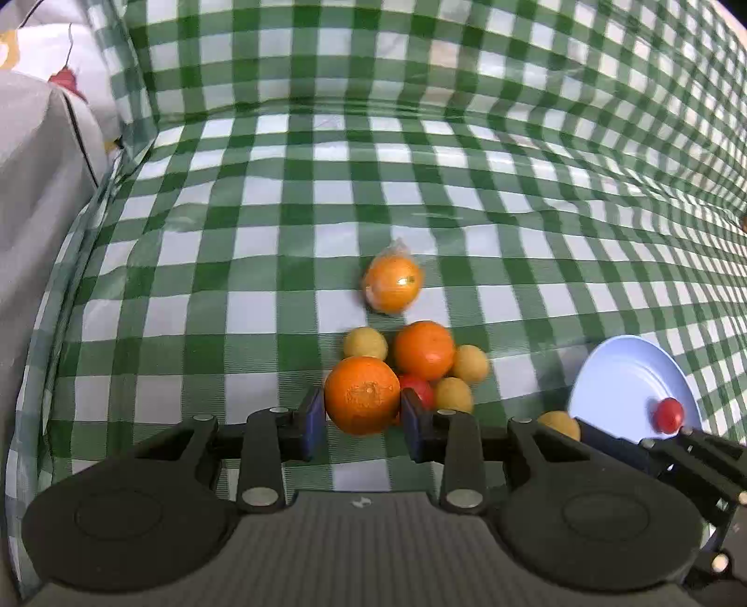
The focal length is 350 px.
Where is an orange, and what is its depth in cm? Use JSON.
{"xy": [362, 395], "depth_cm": 14.2}
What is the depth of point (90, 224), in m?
0.227
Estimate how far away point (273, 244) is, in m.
0.248
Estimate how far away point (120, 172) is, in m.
0.265
